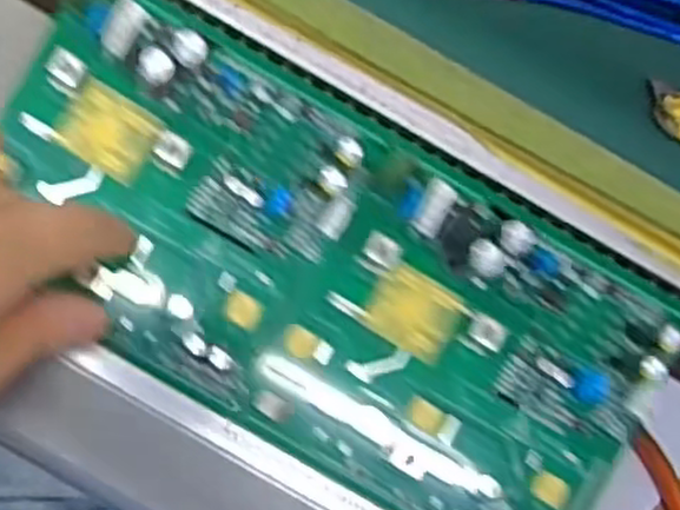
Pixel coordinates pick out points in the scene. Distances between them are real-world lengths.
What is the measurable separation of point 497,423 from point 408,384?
1.43 inches

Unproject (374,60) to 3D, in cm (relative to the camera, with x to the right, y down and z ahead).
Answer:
(1.1, -7.1, 32.7)

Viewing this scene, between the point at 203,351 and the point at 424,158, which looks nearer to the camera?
the point at 203,351

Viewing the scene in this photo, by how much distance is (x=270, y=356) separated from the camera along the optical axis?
317mm

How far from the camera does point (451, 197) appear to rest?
1.093 ft

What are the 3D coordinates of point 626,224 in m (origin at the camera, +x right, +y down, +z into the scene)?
(0.103, -0.010, 0.343)

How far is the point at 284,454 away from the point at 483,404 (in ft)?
0.255

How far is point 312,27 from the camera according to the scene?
1.060 ft

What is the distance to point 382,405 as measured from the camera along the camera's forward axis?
32.3cm

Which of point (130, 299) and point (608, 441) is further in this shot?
point (608, 441)

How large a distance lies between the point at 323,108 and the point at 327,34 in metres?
0.026

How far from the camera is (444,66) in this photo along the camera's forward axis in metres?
0.327

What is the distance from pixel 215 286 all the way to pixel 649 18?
188 mm

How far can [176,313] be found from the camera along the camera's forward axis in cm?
31.1

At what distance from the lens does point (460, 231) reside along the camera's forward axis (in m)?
0.334

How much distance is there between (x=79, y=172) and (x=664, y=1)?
0.221m

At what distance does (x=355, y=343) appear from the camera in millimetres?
323

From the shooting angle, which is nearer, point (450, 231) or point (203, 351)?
point (203, 351)

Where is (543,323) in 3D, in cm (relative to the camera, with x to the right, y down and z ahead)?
(7.4, 2.6, 34.0)

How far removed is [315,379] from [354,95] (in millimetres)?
106

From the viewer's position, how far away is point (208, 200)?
31.6cm
